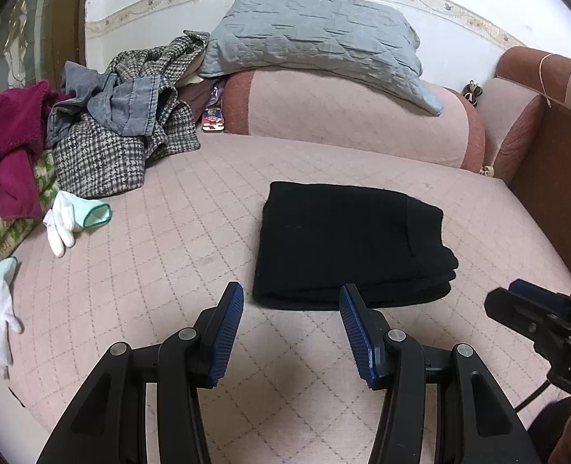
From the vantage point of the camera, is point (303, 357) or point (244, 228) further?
point (244, 228)

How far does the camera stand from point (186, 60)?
17.95 inches

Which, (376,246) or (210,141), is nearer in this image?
(376,246)

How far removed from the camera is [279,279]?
0.20 m

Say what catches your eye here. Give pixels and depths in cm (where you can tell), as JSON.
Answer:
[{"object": "black pants", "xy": [348, 246], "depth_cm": 23.0}, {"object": "grey quilted pillow", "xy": [317, 42], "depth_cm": 45.1}, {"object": "maroon garment", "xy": [7, 140]}, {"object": "pink quilted bed cover", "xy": [176, 219], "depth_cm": 31.1}, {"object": "brown headboard", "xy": [560, 195]}, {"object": "pink bolster", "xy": [348, 117], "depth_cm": 54.7}]

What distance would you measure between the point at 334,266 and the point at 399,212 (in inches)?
4.21

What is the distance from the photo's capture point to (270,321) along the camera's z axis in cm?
21.0

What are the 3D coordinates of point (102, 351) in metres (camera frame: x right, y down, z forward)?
(-0.169, 0.110, 0.155)

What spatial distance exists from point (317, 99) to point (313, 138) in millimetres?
105

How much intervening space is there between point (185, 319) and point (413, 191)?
42.4 cm

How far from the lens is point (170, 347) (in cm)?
6.7

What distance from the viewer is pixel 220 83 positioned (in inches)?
23.19

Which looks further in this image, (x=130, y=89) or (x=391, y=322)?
(x=130, y=89)

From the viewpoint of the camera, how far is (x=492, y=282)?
24.3 centimetres

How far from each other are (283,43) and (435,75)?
0.60m

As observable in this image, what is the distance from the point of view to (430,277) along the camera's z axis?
208 millimetres

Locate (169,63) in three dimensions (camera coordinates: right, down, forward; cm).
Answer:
(-29.9, -42.9, 45.3)

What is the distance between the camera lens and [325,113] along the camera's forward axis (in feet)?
1.81
